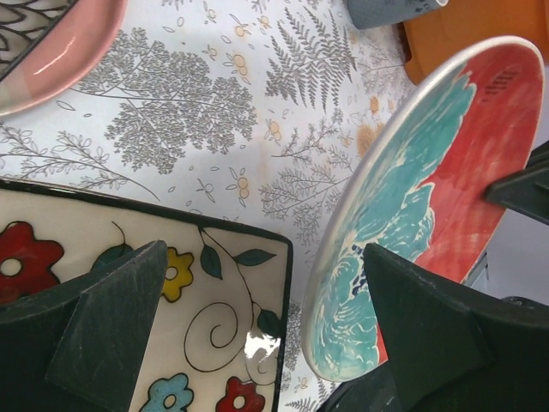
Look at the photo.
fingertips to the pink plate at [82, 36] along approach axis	10.0 centimetres.
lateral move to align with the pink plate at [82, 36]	Left: 9.7 centimetres.
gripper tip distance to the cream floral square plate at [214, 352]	12.0 centimetres.
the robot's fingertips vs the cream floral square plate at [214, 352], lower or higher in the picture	Higher.
